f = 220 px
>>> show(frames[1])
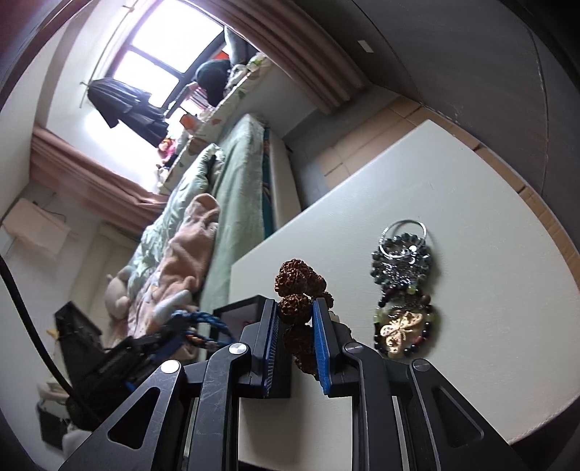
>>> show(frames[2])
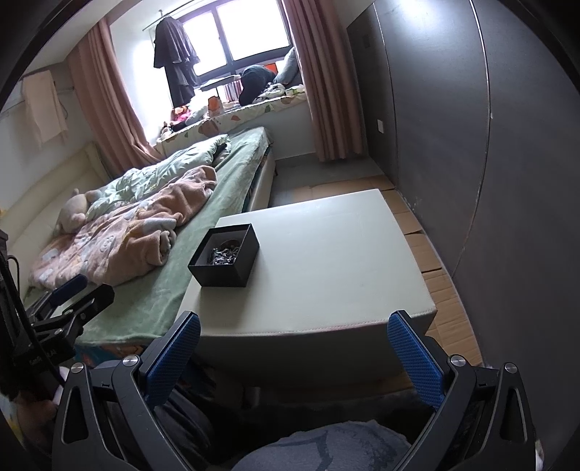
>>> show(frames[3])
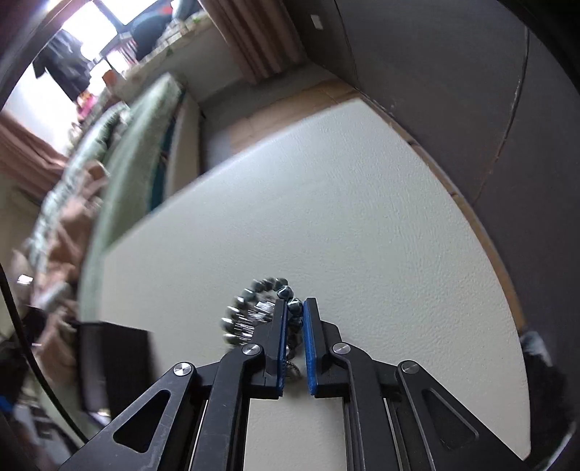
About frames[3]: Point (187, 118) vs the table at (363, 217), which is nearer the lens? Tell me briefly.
the table at (363, 217)
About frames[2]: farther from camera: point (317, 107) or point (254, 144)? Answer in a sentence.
Point (317, 107) is deeper.
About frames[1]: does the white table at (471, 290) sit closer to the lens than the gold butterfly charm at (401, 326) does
yes
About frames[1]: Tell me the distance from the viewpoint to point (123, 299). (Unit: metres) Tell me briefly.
Maybe 1.175 m.
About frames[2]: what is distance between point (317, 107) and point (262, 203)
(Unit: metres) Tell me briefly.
About 0.923 m, straight-line.
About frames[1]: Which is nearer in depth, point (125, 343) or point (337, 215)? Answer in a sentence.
That would be point (125, 343).
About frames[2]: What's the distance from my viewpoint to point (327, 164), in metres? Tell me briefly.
1.796 m from the camera.
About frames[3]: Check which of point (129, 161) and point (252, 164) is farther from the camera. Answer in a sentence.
I think point (129, 161).
